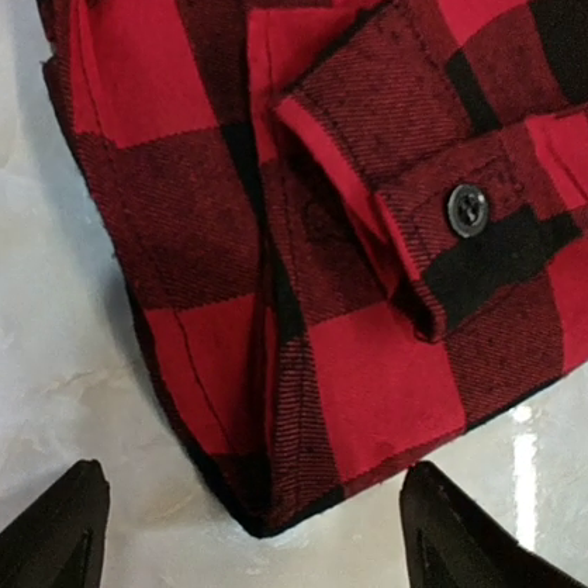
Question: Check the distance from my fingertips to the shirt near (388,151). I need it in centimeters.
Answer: Estimated at 7.9 centimeters.

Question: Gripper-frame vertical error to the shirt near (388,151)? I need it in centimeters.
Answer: Move 6.3 centimeters up.

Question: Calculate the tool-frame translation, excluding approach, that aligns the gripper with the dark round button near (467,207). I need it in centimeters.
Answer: Shift 4.8 centimeters right and 5.2 centimeters up.

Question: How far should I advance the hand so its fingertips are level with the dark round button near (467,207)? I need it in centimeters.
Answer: Around 3.2 centimeters forward.

